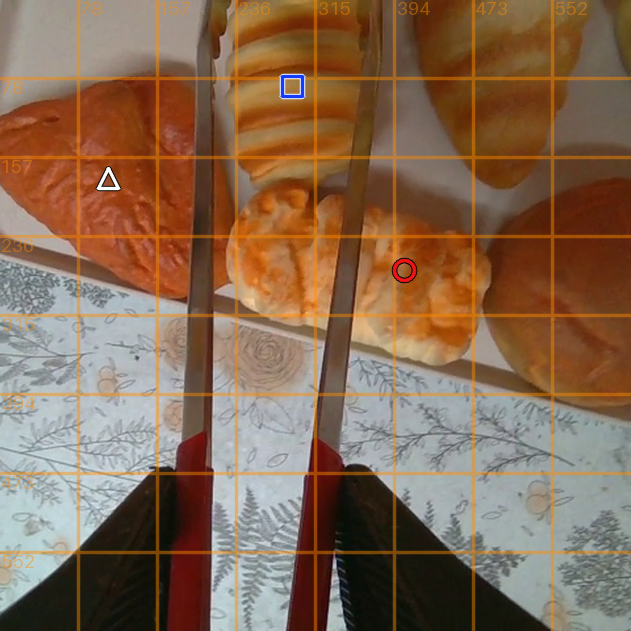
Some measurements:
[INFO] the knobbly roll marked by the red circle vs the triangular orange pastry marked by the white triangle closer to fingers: The knobbly roll
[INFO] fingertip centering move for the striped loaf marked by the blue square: 1.6 cm to the right, then 6.3 cm up
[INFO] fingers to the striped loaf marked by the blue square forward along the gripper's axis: 16.7 cm
